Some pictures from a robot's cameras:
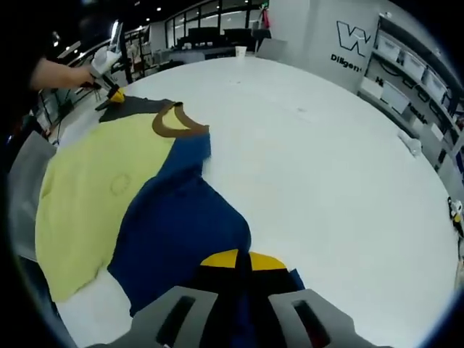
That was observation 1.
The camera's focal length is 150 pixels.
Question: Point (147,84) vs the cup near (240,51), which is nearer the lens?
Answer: Point (147,84).

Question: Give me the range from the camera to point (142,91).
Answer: Approximately 36.6 cm.

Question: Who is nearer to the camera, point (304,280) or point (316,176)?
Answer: Point (304,280).

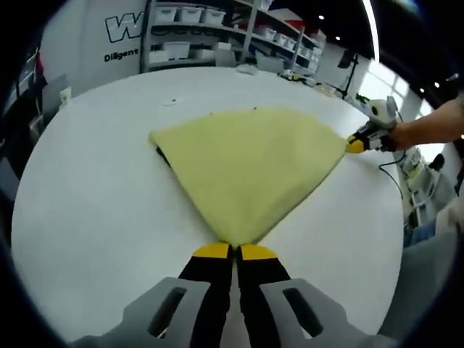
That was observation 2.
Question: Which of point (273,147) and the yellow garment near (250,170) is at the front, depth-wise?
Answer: The yellow garment near (250,170).

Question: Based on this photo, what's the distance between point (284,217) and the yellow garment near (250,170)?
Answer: Approximately 6.7 cm.

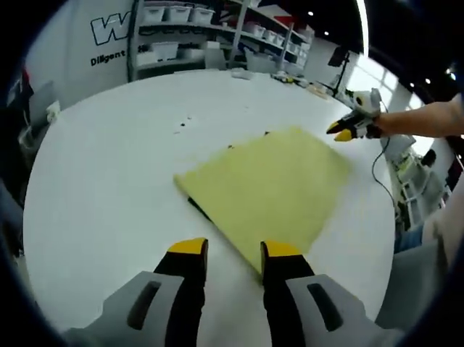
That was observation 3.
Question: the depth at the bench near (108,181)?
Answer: Approximately 18.8 cm.

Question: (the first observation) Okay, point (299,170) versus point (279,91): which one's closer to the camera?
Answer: Point (299,170).

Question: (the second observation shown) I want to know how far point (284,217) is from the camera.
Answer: Approximately 15.6 cm.

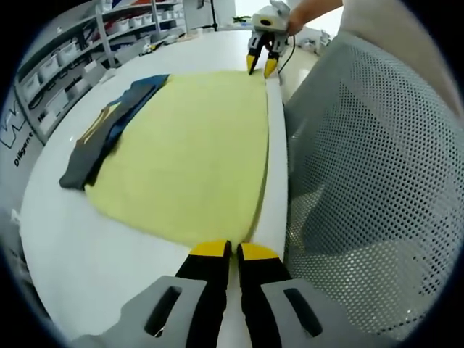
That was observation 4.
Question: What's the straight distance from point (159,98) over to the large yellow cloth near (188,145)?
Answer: Approximately 18.0 cm.

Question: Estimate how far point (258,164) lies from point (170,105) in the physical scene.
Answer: Approximately 20.4 cm.

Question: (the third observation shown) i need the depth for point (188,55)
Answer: Approximately 162.6 cm.

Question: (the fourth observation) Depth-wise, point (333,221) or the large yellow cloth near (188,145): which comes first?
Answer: Point (333,221).

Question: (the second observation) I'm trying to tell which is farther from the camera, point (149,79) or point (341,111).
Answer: Point (341,111).

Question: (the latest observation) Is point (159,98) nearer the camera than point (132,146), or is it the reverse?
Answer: Point (132,146).

